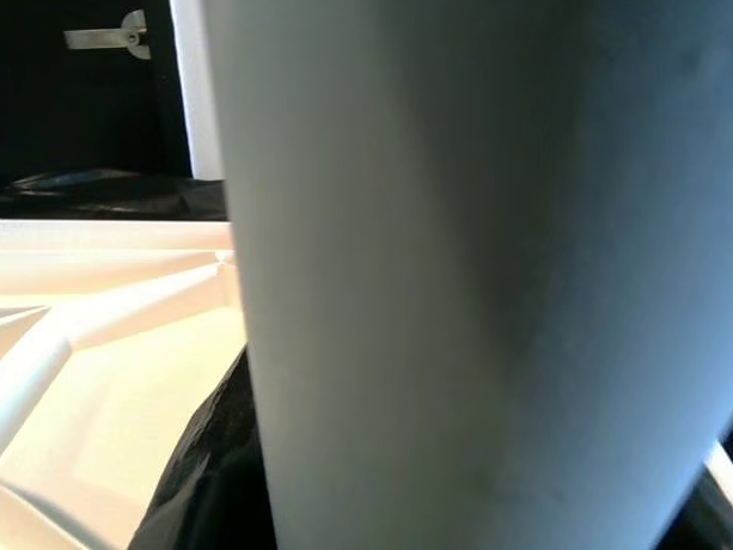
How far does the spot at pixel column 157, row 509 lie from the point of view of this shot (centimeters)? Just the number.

6.2

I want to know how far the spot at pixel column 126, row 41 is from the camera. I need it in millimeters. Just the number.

668

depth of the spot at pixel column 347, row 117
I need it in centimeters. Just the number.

4.9

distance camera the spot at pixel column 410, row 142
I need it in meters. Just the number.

0.048

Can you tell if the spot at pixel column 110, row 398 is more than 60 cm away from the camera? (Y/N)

N

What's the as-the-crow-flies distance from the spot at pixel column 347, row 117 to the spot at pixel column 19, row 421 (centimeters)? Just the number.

26.8

